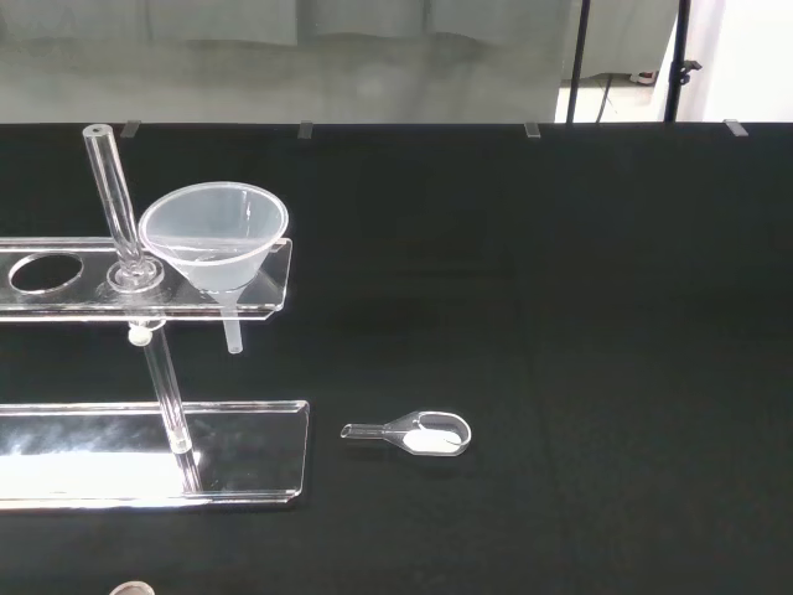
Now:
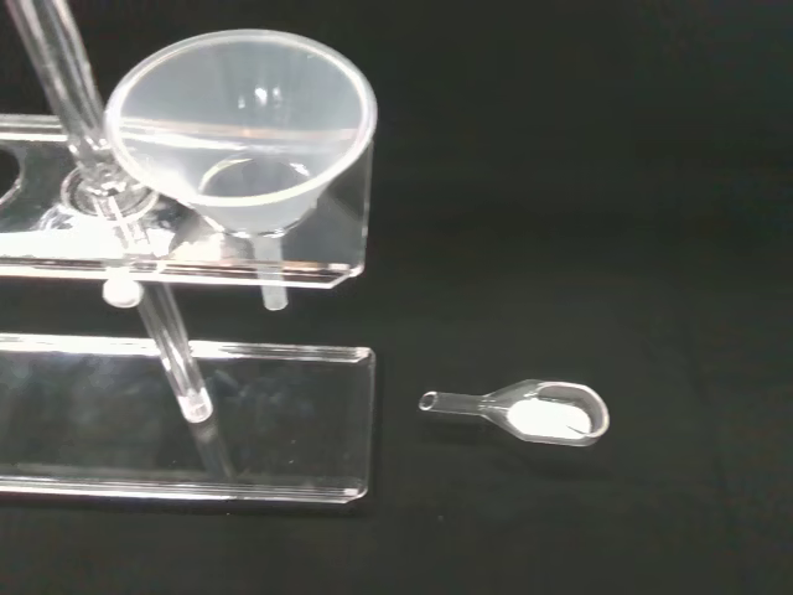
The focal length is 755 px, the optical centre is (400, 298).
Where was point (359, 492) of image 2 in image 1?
[296, 491]
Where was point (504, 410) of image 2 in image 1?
[399, 434]
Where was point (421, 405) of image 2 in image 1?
[341, 434]
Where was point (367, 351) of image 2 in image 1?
[304, 402]
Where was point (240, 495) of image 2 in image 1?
[211, 499]
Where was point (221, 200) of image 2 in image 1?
[201, 266]
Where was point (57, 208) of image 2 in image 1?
[103, 285]
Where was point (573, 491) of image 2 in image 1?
[448, 486]
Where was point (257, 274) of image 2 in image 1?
[220, 313]
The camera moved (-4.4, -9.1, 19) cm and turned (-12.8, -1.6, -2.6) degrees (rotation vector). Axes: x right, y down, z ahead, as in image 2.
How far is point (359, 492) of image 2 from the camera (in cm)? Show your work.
Match in image 1: (296, 491)
Lens distortion: small
Without the rotation = (296, 491) rotated by (12.8, 1.6, 2.6) degrees = (316, 314)
Parallax in y = 314 - 492 = -178 px
Pixels from centre = 314 - 298 = 16 px
Depth = (focal length * move down - pixels from centre * move ahead) / parallax = (755 * (-9.1) - 16 * 19) / (-178) = (-6870.5 - 304) / (-178) = -7174.5 / (-178) = 40.3 cm
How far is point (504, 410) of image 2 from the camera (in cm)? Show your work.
Match in image 1: (399, 434)
Lens distortion: small
Without the rotation = (399, 434) rotated by (12.8, 1.6, 2.6) degrees = (418, 264)
Parallax in y = 264 - 410 = -146 px
Pixels from centre = 264 - 298 = -34 px
Depth = (focal length * move down - pixels from centre * move ahead) / parallax = (755 * (-9.1) - (-34) * 19) / (-146) = (-6870.5 - (-646)) / (-146) = -6224.5 / (-146) = 42.6 cm
